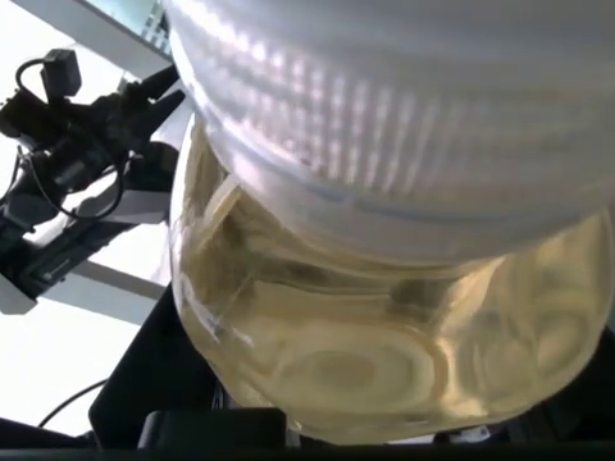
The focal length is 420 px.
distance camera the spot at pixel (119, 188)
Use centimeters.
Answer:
Approx. 59.1 centimeters
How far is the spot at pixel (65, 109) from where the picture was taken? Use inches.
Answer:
Approx. 22.3 inches
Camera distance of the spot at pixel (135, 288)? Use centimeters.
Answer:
Approx. 178.1 centimeters
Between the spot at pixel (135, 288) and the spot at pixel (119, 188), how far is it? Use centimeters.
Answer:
Approx. 131.3 centimeters
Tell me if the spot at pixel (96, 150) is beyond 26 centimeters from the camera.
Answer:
Yes
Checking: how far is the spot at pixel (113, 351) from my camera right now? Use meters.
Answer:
Approx. 1.780 meters
